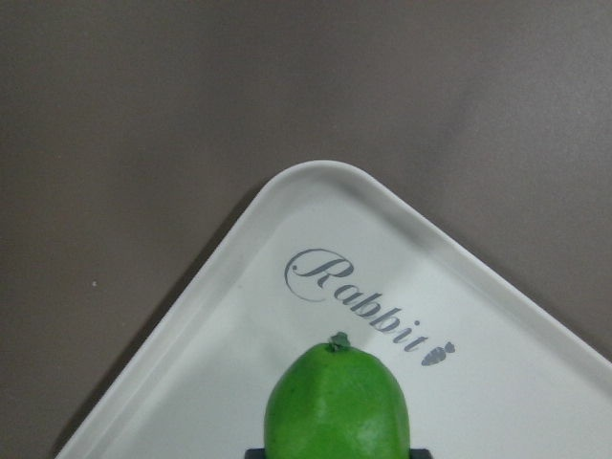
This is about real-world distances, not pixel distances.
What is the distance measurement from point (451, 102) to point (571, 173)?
6.7 centimetres

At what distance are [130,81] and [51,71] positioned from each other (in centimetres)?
3.6

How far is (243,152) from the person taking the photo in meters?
0.207

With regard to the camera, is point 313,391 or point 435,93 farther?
point 435,93

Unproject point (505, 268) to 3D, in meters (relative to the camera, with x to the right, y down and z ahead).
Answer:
(0.095, 0.017, 0.213)

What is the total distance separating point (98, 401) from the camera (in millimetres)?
208

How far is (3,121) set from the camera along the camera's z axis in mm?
202

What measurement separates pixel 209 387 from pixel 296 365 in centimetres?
8.2

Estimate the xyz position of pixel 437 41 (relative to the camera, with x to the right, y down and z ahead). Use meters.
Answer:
(0.061, -0.089, 0.208)

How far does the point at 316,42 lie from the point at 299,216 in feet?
0.266

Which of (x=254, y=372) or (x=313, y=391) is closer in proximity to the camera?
(x=313, y=391)

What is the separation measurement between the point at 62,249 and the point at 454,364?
0.629 feet

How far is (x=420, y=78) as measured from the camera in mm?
208

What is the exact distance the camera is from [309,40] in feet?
0.676

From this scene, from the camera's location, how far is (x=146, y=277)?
207 mm

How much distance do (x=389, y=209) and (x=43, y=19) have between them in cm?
18.0

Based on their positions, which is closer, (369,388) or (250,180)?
(369,388)

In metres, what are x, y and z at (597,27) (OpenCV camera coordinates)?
(0.139, -0.098, 0.210)

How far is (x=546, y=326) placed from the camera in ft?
0.675

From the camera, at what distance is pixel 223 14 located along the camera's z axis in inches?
8.03

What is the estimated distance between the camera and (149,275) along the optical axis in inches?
8.16
